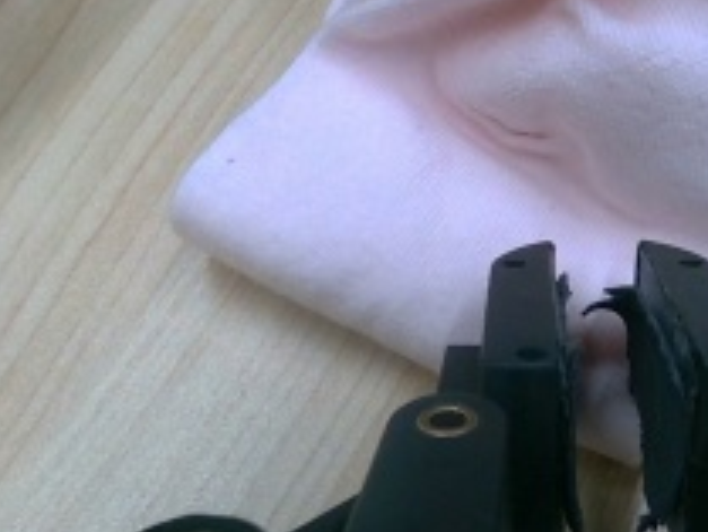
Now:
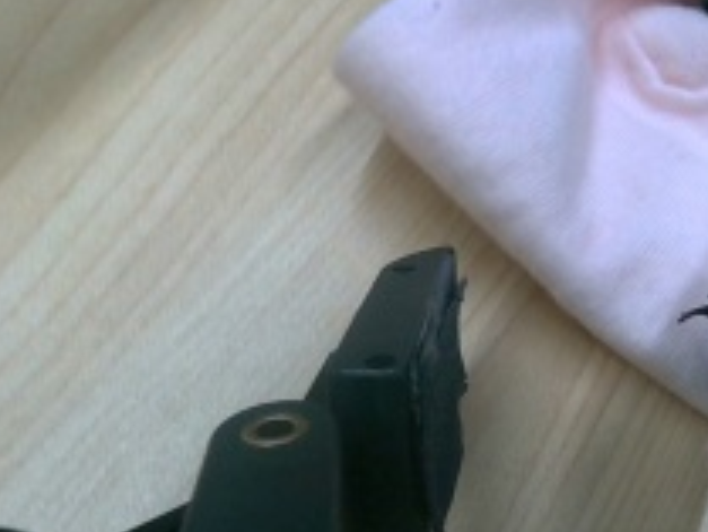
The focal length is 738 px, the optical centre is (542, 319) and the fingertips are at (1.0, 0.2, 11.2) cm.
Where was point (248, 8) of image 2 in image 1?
[103, 100]
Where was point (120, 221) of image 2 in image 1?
out of view
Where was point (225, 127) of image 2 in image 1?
[87, 230]
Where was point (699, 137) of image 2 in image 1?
[561, 183]
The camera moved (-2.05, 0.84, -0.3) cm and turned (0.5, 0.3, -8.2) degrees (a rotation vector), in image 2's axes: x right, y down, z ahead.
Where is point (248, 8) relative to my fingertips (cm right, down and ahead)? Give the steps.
Match in image 1: (103, 100)
Lens distortion: small
With the camera's turn undone = (103, 100) rotated by (-0.5, -0.3, 8.2) degrees = (134, 46)
Shift in x = 134 − 248 = -114 px
Pixels from centre = 134 − 542 = -408 px
Depth = (focal length × move right − pixels from centre × move ahead) ÷ shift = (738 × (-2.05) − (-408) × (-0.3)) ÷ (-114) = (-1512.9 − 122.4) ÷ (-114) = -1635.3 ÷ (-114) = 14.3 cm
Right of the camera = (x − centre x) × depth ÷ focal length = (248 − 542) × 14.3 ÷ 738 = -5.7 cm
Down from the camera = (y − centre y) × depth ÷ focal length = (8 − 319) × 14.3 ÷ 738 = -6.0 cm
From the fingertips = (right, down, depth) − fingertips = (-5.7, -6.0, 14.3) − (1.0, 0.2, 11.2) = (-6.7, -6.2, 3.1) cm
Between the fingers? no
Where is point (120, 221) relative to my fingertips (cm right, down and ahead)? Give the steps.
Match in image 1: out of view, so can't triangulate
Depth by eye ≈ 11.8 cm
Right of the camera = (x − centre x) × depth ÷ focal length = (120 − 542) × 11.8 ÷ 738 = -6.7 cm
Down from the camera = (y − centre y) × depth ÷ focal length = (221 − 319) × 11.8 ÷ 738 = -1.6 cm
From the fingertips = (right, down, depth) − fingertips = (-6.7, -1.6, 11.8) − (1.0, 0.2, 11.2) = (-7.7, -1.8, 0.6) cm
Between the fingers? no
